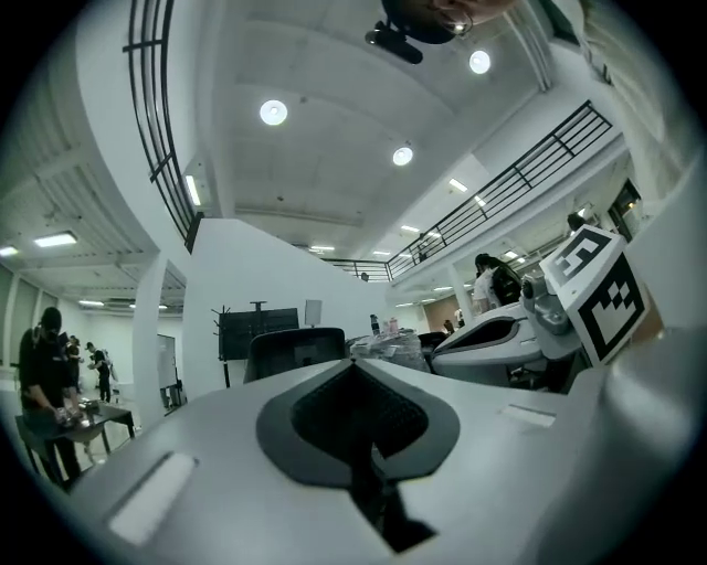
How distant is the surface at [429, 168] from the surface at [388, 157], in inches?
~60.8 inches
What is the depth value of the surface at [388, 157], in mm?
Depth: 4466 millimeters.
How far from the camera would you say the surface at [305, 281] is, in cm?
I'd say 300.4 centimeters.
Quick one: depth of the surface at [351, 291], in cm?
344.9 centimeters.
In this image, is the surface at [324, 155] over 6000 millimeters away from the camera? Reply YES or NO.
NO
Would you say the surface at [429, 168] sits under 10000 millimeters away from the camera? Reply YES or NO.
YES
